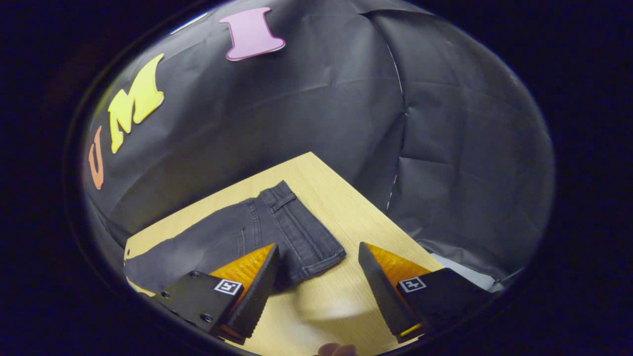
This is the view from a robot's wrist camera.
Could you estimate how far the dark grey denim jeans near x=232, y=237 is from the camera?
Roughly 21.1 cm.
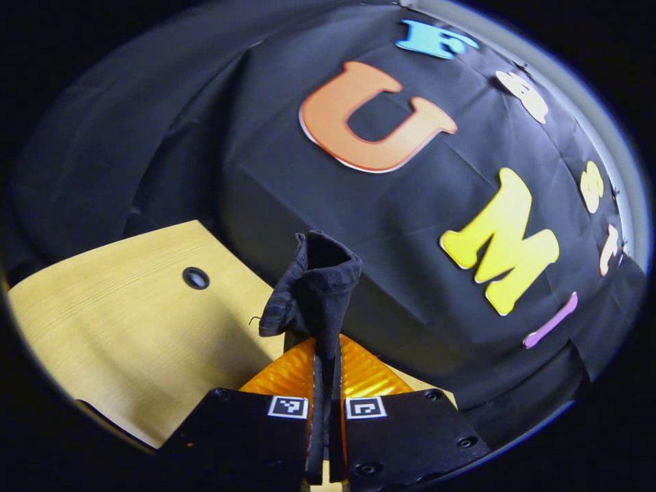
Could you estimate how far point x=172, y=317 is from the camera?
Roughly 24.0 cm.
